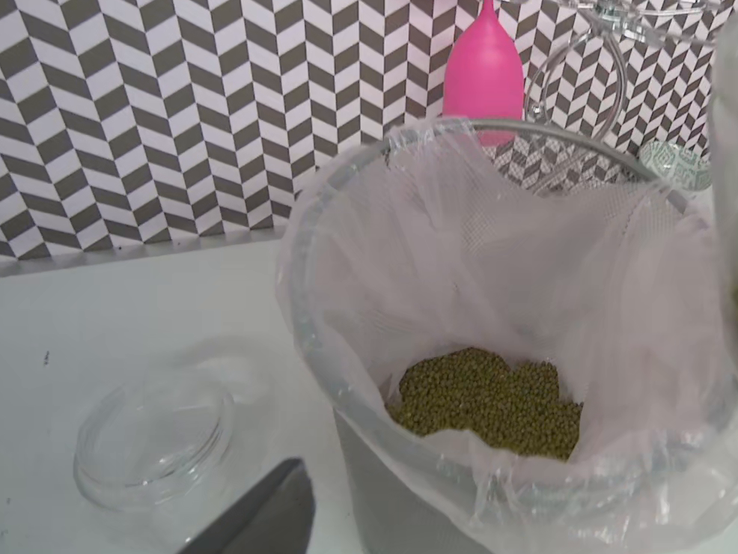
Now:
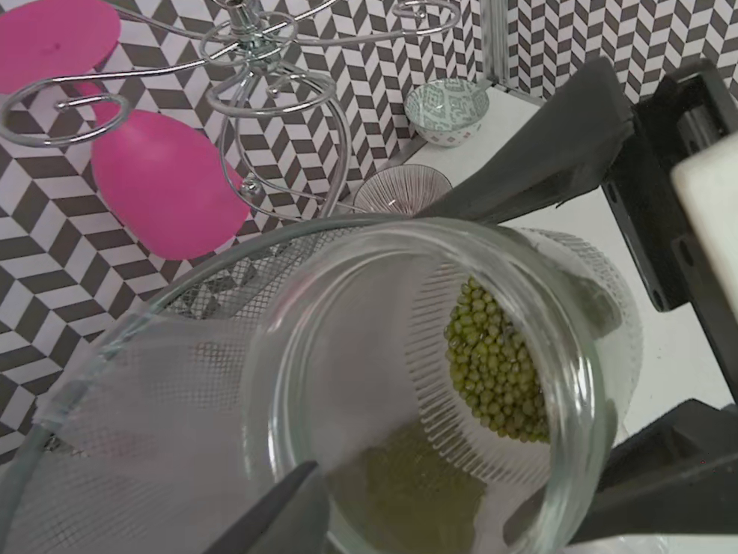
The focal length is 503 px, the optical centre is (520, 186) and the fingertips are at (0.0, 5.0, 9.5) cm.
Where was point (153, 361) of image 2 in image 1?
[448, 159]
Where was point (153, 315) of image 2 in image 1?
[466, 128]
